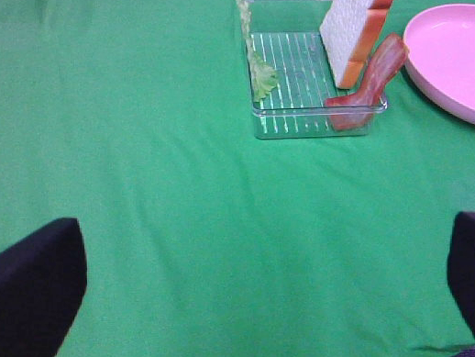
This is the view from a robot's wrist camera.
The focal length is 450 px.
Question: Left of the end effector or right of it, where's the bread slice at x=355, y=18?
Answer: Right

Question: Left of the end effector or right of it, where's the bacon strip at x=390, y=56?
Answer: Right

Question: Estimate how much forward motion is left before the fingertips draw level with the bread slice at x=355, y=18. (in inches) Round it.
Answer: Around 15 in

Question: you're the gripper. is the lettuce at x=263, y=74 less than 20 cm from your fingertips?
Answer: No

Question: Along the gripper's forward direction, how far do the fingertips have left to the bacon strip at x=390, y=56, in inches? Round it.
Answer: Around 13 in

